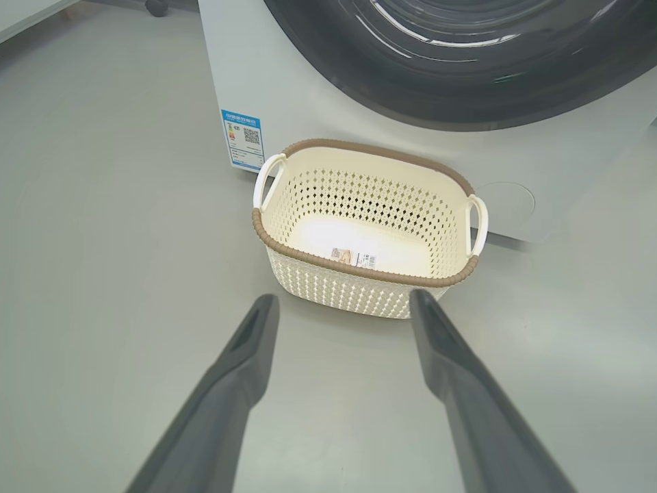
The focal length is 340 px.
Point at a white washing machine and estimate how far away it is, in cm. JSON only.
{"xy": [309, 103], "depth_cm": 46.1}
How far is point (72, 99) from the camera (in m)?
0.707
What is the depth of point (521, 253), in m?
0.584
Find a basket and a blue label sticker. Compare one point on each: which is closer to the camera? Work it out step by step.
Basket: pixel (365, 271), depth ~ 34.5 cm
Blue label sticker: pixel (242, 139), depth ~ 54.7 cm
Comparison: 34.5 < 54.7
Answer: basket
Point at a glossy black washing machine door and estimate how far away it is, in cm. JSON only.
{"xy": [482, 89], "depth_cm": 36.3}
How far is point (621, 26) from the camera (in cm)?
28.5
